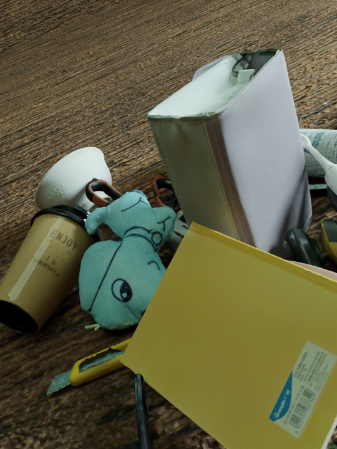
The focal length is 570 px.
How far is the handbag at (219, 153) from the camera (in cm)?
56.3
